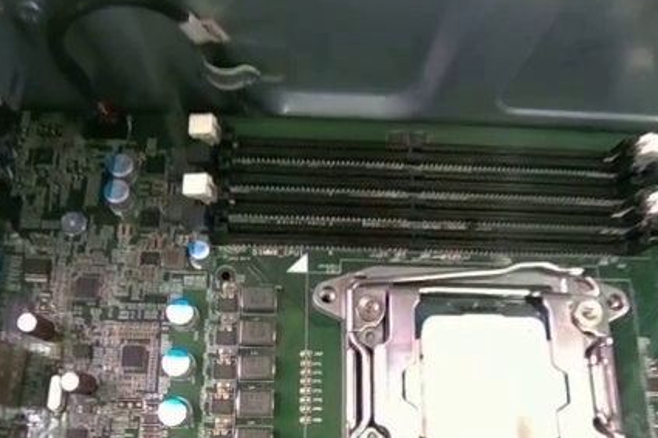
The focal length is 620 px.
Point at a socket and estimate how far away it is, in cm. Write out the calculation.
Location: (485, 384)
Edge pixels: (345, 398), (618, 390)
Size in pixels = sqrt((618 - 345)^2 + (398 - 390)^2) = 273 px
Actual size ≈ 8.3 cm
Depth = focal length * actual size / size in pixels = 620 * 8.3 / 273 = 18.8 cm
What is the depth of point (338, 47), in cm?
18.1
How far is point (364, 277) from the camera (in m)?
0.193
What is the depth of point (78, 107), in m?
0.202
